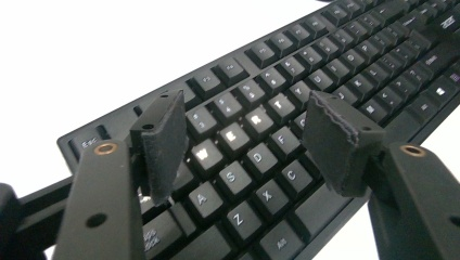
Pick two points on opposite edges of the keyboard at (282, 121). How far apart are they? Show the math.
Actual span ~ 13.1 cm
Opposite edges: (244, 45), (337, 230)
Span in the image = sqrt((337 - 244)**2 + (230 - 45)**2) = 207 px
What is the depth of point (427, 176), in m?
0.061
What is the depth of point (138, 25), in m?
0.191
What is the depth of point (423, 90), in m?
0.176
